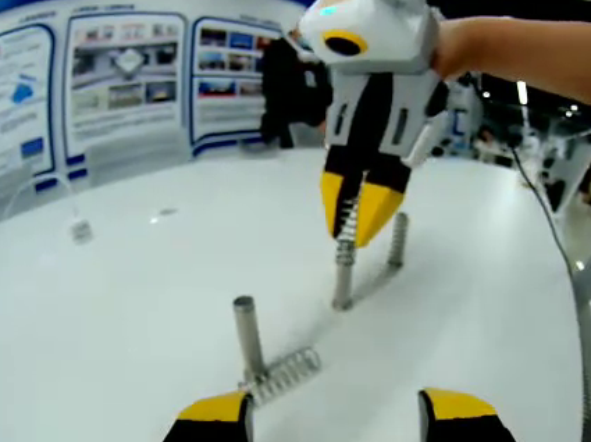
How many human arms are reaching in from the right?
One
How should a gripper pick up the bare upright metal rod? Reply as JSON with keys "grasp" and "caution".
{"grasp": "Close the fingers on opposite sides of the rod near its top and lift straight up", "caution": "Approach gently so it doesn't tip over"}
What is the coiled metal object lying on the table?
A metal spring
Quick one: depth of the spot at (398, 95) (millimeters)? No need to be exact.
~177 mm
